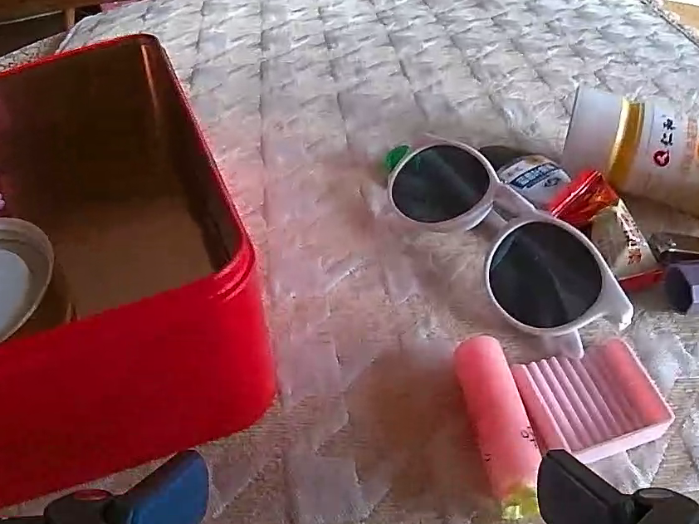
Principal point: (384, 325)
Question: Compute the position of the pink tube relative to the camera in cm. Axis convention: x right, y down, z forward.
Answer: 3.6, 3.1, 18.2

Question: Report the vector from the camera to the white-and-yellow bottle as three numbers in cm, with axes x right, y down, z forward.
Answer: 13.6, -6.8, 24.7

